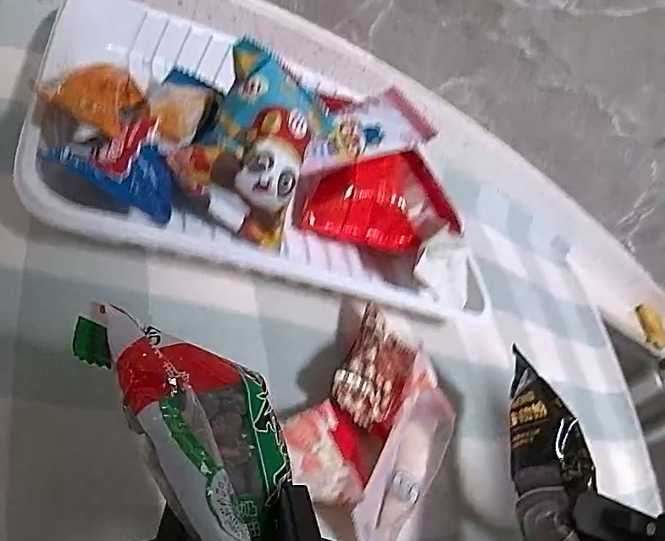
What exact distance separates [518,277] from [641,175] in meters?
0.271

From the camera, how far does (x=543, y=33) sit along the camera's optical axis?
1.293 ft

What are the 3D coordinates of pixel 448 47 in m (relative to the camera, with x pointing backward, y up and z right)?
(-0.397, 0.184, 0.099)

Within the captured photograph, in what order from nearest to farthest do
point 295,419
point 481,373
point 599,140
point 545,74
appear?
1. point 295,419
2. point 481,373
3. point 545,74
4. point 599,140

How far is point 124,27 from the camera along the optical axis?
11.39 inches

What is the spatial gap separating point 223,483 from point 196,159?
0.155 metres

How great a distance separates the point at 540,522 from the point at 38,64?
0.343m

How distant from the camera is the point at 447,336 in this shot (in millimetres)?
333

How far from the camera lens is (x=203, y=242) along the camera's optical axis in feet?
0.663

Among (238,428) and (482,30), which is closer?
(238,428)

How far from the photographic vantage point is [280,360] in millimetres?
230

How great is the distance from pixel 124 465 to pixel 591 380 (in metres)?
0.467

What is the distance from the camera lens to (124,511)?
0.148 m

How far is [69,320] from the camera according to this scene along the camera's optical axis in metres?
0.176

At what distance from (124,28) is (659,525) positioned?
0.392 metres

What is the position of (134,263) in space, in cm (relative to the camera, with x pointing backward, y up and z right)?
(-21.0, 0.5, -8.3)

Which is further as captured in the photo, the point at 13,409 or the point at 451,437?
the point at 451,437

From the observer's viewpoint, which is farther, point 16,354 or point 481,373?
point 481,373

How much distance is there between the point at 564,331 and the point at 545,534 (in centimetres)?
33.7

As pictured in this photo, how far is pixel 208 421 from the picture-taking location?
0.335 ft

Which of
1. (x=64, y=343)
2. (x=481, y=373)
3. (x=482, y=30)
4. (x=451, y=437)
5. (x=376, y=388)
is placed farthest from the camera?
(x=482, y=30)

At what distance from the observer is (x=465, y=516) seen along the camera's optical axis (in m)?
0.252

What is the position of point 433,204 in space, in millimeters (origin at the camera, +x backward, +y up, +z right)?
(-338, 44, 66)
